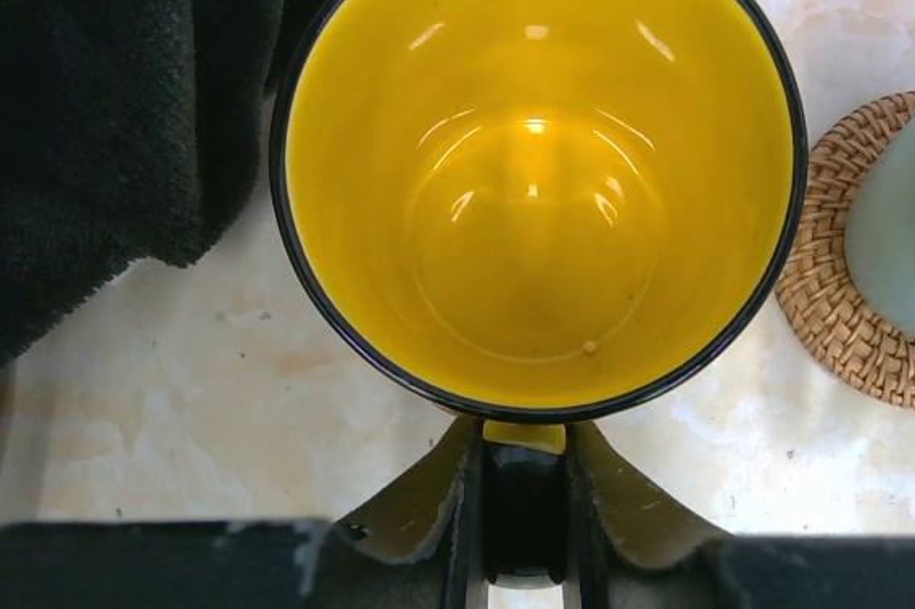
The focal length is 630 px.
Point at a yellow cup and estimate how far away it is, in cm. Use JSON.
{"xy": [538, 147], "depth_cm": 17.1}
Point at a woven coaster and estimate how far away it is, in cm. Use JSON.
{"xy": [881, 361], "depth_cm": 18.8}
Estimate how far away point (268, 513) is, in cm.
19.3
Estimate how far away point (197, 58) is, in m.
0.14
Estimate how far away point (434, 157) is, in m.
0.16
